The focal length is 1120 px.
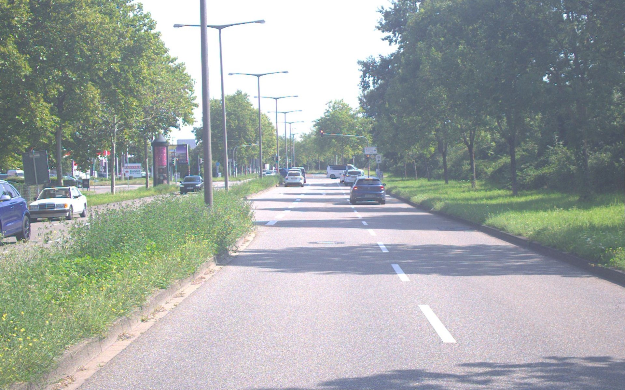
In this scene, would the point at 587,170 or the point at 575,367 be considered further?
the point at 587,170

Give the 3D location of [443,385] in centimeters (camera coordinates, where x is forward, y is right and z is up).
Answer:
(808, 96, -140)

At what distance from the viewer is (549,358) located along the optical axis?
927cm

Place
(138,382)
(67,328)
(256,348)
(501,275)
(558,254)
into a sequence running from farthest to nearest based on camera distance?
(558,254) → (501,275) → (256,348) → (67,328) → (138,382)

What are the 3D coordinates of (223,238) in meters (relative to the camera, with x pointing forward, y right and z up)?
(19.36, -1.51, -0.82)

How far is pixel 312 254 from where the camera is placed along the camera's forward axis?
2084 centimetres

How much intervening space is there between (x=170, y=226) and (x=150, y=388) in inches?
339

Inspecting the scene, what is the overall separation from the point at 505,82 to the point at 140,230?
2469 centimetres

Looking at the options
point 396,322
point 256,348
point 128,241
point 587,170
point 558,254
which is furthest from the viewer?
point 587,170

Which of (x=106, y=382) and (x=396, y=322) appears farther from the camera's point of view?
(x=396, y=322)

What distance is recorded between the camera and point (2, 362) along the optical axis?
266 inches

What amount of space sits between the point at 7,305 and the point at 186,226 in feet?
23.8

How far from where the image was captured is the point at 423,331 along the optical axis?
10.8 metres

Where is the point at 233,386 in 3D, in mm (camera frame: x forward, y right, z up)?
(7959, -552, -1385)

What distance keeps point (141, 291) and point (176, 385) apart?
3.34 meters

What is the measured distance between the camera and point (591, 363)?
9104mm

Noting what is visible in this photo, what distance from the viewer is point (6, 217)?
25455 millimetres

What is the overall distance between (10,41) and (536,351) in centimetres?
3634

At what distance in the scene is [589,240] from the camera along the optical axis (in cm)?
1984

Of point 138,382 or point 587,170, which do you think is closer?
point 138,382

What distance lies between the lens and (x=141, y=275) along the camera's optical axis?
11.8m

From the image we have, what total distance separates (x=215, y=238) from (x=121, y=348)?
30.4ft

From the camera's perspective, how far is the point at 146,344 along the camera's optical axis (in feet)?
32.6
